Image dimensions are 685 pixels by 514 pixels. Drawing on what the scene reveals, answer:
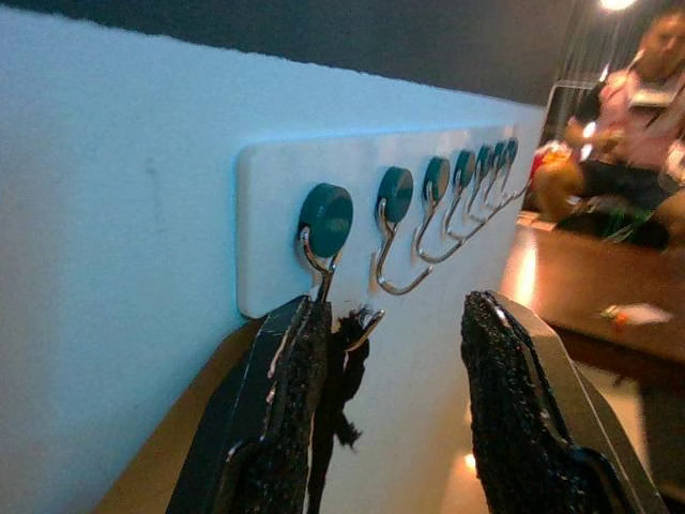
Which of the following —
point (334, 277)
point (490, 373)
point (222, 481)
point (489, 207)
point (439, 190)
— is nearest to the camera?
point (222, 481)

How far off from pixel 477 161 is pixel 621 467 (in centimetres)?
18.4

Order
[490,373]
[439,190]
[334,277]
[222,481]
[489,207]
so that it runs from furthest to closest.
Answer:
[489,207] > [439,190] > [334,277] > [490,373] > [222,481]

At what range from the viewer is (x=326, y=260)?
11.1 cm

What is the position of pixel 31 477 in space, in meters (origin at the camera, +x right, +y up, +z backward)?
(-0.049, -0.035, -0.068)

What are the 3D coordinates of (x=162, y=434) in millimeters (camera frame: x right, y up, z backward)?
(-37, -36, -88)

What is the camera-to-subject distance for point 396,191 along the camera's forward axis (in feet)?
0.435

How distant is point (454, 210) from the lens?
0.697ft

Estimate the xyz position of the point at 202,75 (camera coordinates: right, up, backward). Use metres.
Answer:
(-0.024, 0.031, -0.074)

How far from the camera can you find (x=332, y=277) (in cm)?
11.9

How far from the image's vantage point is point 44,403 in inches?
2.62

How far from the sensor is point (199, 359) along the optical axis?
3.60 inches

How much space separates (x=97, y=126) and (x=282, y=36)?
0.139 feet

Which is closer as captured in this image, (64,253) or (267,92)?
(64,253)

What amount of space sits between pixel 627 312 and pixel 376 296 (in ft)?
3.313

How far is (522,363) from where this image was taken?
0.079 meters

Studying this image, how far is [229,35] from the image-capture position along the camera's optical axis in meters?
0.076

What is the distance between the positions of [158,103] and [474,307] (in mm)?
77

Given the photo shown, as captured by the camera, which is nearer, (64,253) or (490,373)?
(64,253)

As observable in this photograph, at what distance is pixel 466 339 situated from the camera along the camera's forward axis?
0.103 meters

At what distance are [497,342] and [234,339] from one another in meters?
0.057

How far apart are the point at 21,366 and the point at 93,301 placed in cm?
1.3
